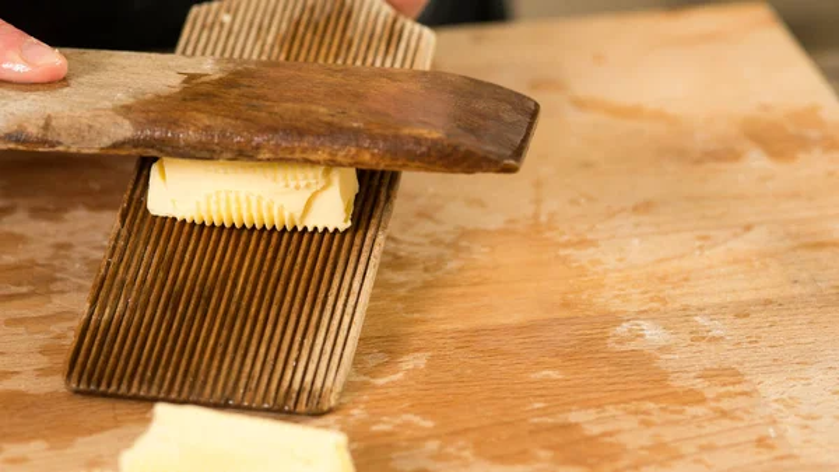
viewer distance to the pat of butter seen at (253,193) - 0.373 m
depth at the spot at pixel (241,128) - 0.357 m
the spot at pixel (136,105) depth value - 0.365 m
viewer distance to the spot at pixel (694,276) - 0.405 m
